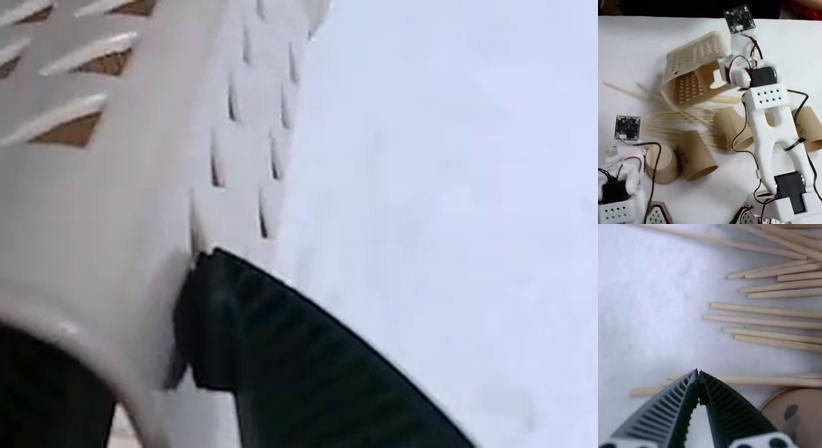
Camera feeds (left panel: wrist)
Q: Is the surface at <474, 335> further back in the scene than the surface at <289, 371>?
A: Yes.
Q: How far back from the lens is the surface at <568, 276>, in inches? Answer in a sentence.
A: It's roughly 11.8 inches from the lens.
Q: Quick one: depth of the surface at <341, 45>, in inches? Tell me briefly.
A: Somewhere near 12.0 inches.
Q: The surface at <542, 70> — depth, in inches? Tell me briefly.
A: 12.4 inches.
Q: Give the depth of the surface at <454, 62> relative to the camera. Answer in inches. Answer in a sentence.
A: It's 12.2 inches away.
Q: Where along the depth axis is the surface at <558, 271>, counting from the camera, in inches? Tell me briefly.
A: About 11.8 inches from the camera.
Q: How far is the surface at <558, 271> away from the surface at <474, 335>, in inches? Tell me briefly.
A: Close to 1.3 inches.
Q: Can you measure the surface at <454, 62> to the surface at <568, 276>, in inches? Tell me briefly.
A: Around 3.0 inches, point to point.
